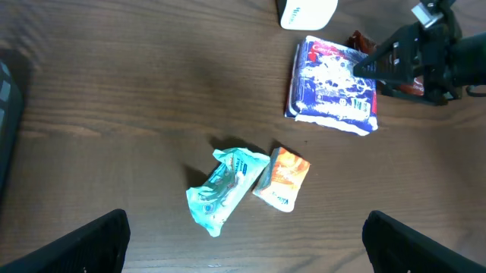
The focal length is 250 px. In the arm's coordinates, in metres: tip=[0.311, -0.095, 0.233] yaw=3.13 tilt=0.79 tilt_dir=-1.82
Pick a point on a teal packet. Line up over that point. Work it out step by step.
Teal packet: pixel (213, 198)
Spot straight below the gripper: (202, 216)
Error right in the picture ≈ 0.012 m
Error up in the picture ≈ 0.021 m
Picture right, in the arm's axes = (cos(yaw), sin(yaw)) = (cos(3.13), sin(3.13)) = (-1.000, 0.012)
Picture up, in the arm's axes = (-sin(yaw), cos(yaw)) = (-0.012, -1.000)
Move = error right * picture right + error up * picture up = 0.012 * (-1.000, 0.012) + 0.021 * (-0.012, -1.000) = (-0.012, -0.021) m
New position = tip + move = (0.311, -0.095) + (-0.012, -0.021) = (0.299, -0.116) m
Length of the move = sqrt((-0.012)^2 + (-0.021)^2) = 0.024 m
Lined up already (within 0.02 m)? 0.024 >= 0.02, so no
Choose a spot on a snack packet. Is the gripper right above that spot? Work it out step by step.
Snack packet: pixel (277, 188)
Spot straight below the gripper: (202, 216)
Error right in the picture ≈ 0.094 m
Error up in the picture ≈ 0.035 m
Picture right, in the arm's axes = (cos(yaw), sin(yaw)) = (cos(3.13), sin(3.13)) = (-1.000, 0.012)
Picture up, in the arm's axes = (-sin(yaw), cos(yaw)) = (-0.012, -1.000)
Move = error right * picture right + error up * picture up = 0.094 * (-1.000, 0.012) + 0.035 * (-0.012, -1.000) = (-0.094, -0.034) m
New position = tip + move = (0.311, -0.095) + (-0.094, -0.034) = (0.217, -0.129) m
Length of the move = sqrt((-0.094)^2 + (-0.034)^2) = 0.100 m
Lined up (within 0.02 m)? 0.100 >= 0.02, so no
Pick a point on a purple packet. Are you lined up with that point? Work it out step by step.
Purple packet: pixel (331, 95)
Spot straight below the gripper: (202, 216)
Error right in the picture ≈ 0.164 m
Error up in the picture ≈ 0.161 m
Picture right, in the arm's axes = (cos(yaw), sin(yaw)) = (cos(3.13), sin(3.13)) = (-1.000, 0.012)
Picture up, in the arm's axes = (-sin(yaw), cos(yaw)) = (-0.012, -1.000)
Move = error right * picture right + error up * picture up = 0.164 * (-1.000, 0.012) + 0.161 * (-0.012, -1.000) = (-0.166, -0.159) m
New position = tip + move = (0.311, -0.095) + (-0.166, -0.159) = (0.145, -0.254) m
Length of the move = sqrt((-0.166)^2 + (-0.159)^2) = 0.230 m
Lined up (within 0.02 m)? 0.230 >= 0.02, so no
